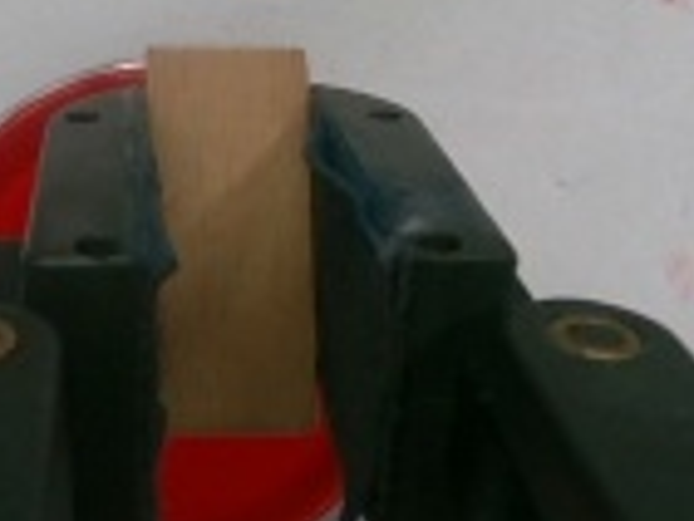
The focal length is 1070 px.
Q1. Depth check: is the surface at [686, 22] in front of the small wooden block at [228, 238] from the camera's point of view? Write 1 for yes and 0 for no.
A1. 0

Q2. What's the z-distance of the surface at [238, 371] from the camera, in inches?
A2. I'd say 4.2 in.

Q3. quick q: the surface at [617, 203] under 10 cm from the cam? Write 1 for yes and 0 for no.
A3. 0

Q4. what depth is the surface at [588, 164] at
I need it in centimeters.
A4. 18.0 cm, roughly.

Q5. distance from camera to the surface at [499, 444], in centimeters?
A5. It's roughly 8.4 cm from the lens.

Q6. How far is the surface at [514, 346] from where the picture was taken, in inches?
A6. Roughly 3.2 in from the viewpoint.

